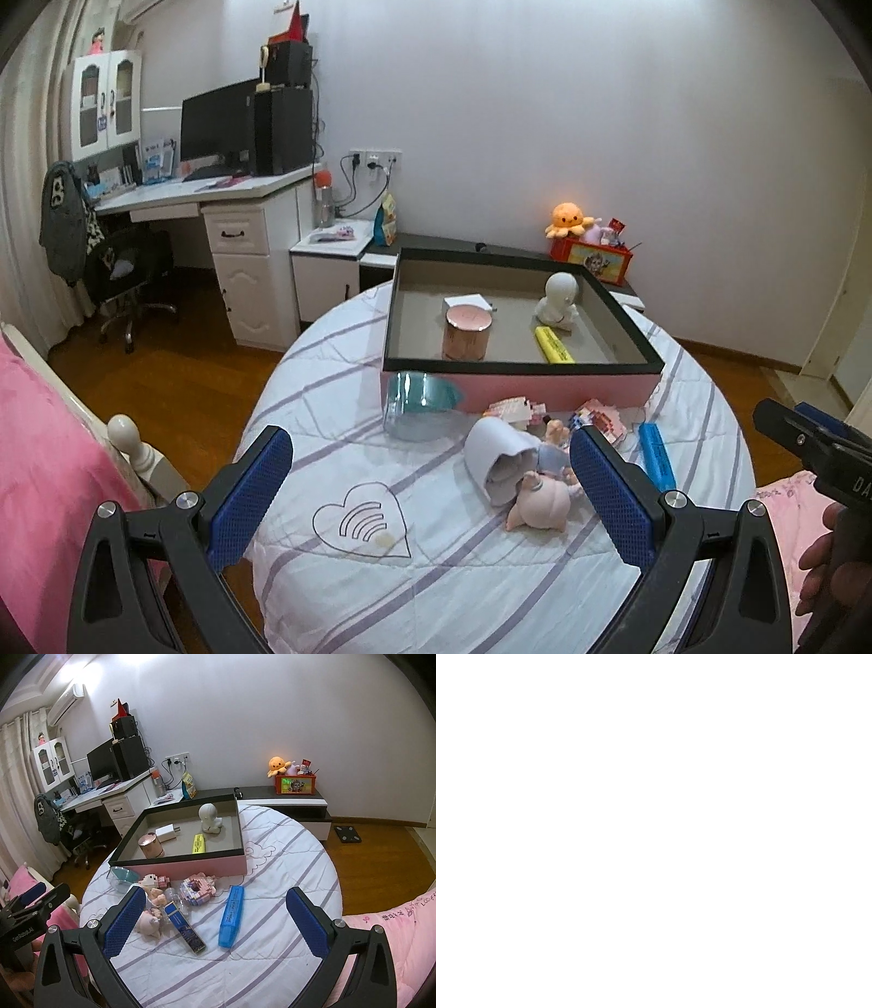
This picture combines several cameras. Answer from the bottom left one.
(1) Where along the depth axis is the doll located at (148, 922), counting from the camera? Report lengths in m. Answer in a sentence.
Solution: The doll located at (148, 922) lies at roughly 0.211 metres from the camera.
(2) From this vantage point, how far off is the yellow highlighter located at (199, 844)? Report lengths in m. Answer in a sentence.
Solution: The depth of the yellow highlighter located at (199, 844) is 0.360 metres.
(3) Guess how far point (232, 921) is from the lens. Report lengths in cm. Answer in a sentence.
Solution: The estimated depth of point (232, 921) from the camera is 21.4 centimetres.
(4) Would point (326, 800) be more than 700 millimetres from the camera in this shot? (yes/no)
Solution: Yes.
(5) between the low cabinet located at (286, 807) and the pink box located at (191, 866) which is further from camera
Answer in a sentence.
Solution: Ranking the low cabinet located at (286, 807) and the pink box located at (191, 866) by depth, the farther comes out as the low cabinet.
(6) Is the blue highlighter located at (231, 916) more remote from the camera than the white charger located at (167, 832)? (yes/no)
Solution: No.
